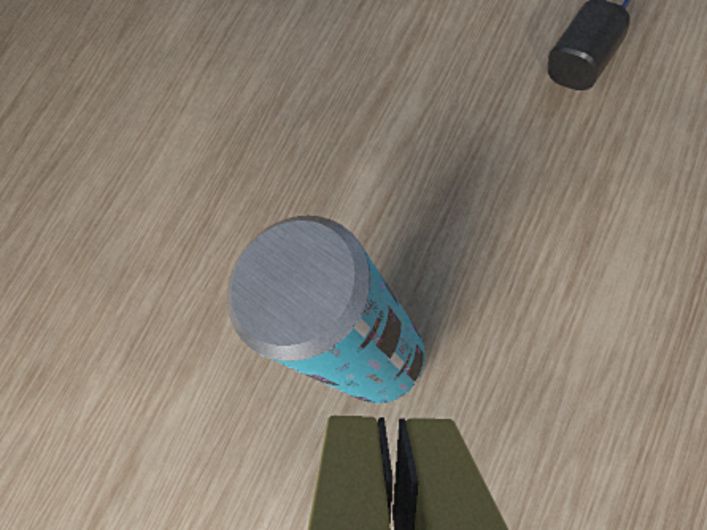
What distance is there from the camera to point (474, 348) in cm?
27.6

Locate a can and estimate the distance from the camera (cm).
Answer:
(324,310), 16.1 cm

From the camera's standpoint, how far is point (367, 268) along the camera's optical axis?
166 mm

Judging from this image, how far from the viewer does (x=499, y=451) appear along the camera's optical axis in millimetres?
254

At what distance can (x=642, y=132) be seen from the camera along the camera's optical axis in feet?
0.96

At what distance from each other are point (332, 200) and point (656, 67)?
0.21m

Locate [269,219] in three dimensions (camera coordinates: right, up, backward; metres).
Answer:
(-0.058, 0.031, -0.344)

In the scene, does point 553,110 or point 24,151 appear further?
point 24,151

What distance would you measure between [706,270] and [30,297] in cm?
44.7

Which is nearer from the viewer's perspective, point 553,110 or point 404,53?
point 553,110

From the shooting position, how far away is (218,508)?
28.2cm

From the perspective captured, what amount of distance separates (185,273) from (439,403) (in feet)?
0.64

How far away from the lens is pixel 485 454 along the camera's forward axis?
0.26 metres

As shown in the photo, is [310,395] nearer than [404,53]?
Yes

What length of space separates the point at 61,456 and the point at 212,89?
29.3cm

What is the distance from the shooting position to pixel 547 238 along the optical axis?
0.29 m

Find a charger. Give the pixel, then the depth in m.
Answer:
(588, 43), 0.289 m

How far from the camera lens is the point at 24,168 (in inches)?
17.24

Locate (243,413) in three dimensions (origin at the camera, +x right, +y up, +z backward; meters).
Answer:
(-0.066, -0.090, -0.298)
